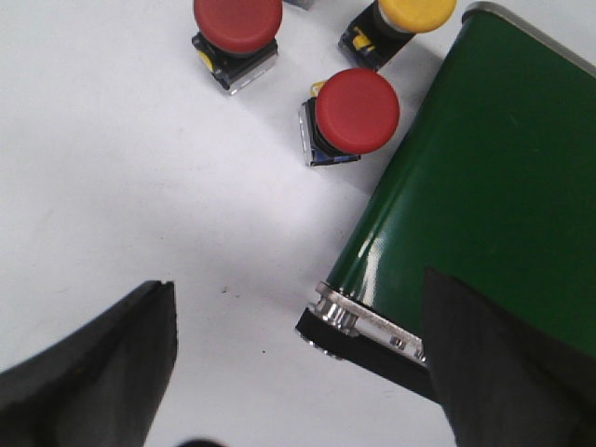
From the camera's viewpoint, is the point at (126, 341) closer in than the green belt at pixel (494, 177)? Yep.
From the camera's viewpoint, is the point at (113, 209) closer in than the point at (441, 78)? Nope.
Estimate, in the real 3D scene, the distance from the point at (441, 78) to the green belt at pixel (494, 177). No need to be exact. 5 cm or so.
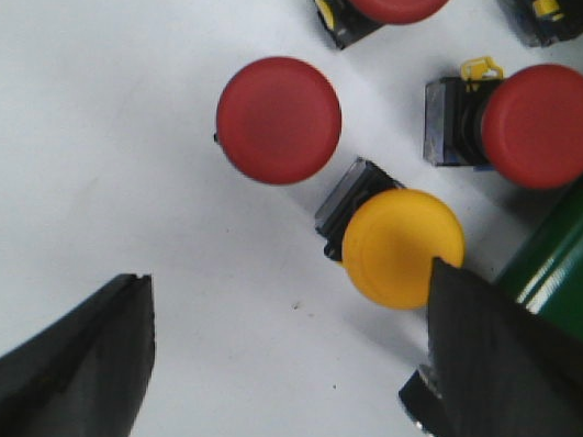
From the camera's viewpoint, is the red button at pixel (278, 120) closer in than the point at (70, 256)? Yep.
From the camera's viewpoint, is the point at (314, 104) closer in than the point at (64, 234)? Yep.
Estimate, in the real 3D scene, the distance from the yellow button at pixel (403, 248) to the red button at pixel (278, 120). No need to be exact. 6 cm or so.
